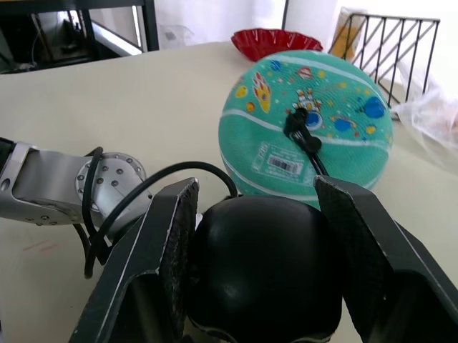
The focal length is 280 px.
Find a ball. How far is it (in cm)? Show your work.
Location: (346, 105)
Edges: (222, 112), (391, 142)
Size in the image = √((391 - 222)² + (142 - 112)²) = 172 px
True size ≈ 14.8 cm
Depth = focal length × true size / size in the image = 280 × 14.8 / 172 = 24.1 cm
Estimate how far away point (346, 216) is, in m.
0.07
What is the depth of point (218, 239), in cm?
7.6
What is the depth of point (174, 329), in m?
0.07
